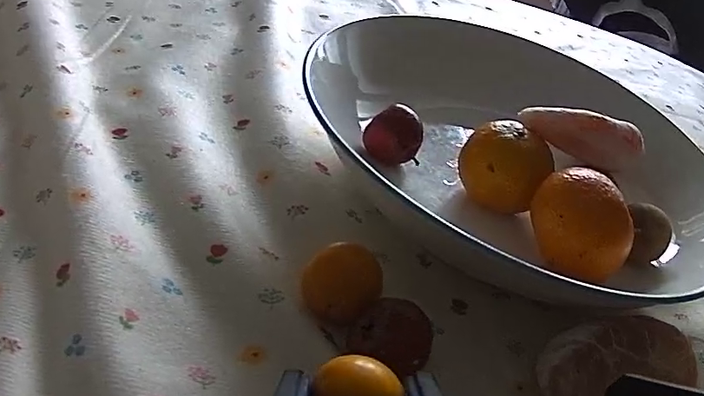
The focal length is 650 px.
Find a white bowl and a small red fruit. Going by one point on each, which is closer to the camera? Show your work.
White bowl: at (370, 54), depth ≈ 29.8 cm
Small red fruit: at (393, 134), depth ≈ 25.9 cm
Depths: 25.9 < 29.8
Closer to the camera: small red fruit
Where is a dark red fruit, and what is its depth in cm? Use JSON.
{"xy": [391, 336], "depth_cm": 17.9}
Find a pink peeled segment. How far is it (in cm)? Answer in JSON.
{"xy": [587, 132], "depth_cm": 24.8}
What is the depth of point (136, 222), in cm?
21.0
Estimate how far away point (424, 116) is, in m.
0.30
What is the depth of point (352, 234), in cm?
23.5
